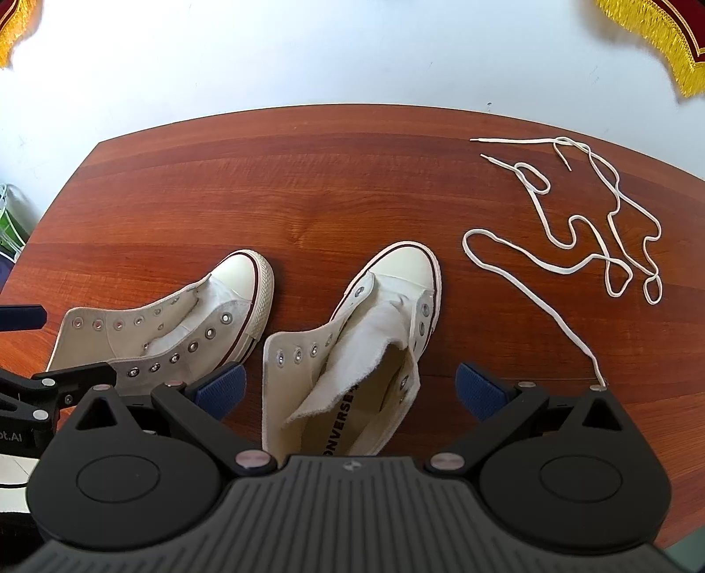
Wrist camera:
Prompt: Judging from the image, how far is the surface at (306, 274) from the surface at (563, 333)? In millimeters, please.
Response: It's about 281 millimeters.

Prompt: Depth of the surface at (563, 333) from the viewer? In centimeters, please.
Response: The surface at (563, 333) sits about 28.8 centimeters away.

